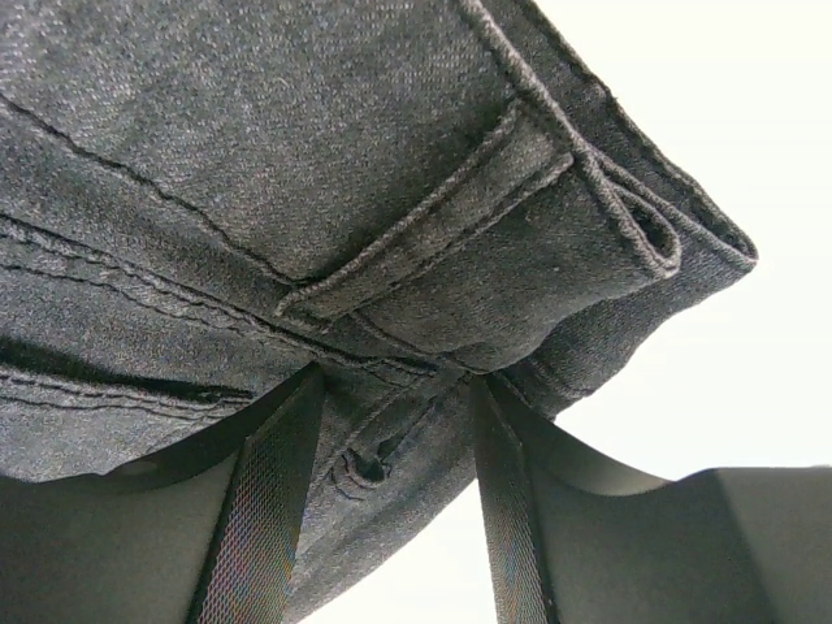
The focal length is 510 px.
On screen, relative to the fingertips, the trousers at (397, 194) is higher.
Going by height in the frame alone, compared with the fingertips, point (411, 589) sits lower.
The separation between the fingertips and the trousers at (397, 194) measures 7.1 cm.
